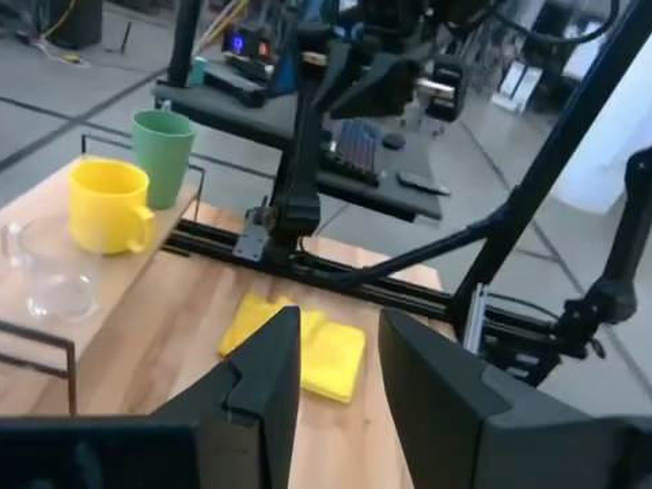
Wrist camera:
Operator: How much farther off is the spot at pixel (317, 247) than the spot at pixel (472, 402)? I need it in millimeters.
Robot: About 961 mm
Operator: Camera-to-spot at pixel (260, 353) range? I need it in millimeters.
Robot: About 77 mm
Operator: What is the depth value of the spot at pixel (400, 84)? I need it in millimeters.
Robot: About 411 mm
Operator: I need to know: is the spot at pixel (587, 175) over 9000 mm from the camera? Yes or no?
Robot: No
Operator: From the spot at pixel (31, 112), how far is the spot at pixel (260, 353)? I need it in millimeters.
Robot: About 3580 mm
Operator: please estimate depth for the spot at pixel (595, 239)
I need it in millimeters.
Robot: About 3936 mm
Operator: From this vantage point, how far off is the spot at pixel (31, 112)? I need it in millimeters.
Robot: About 2892 mm
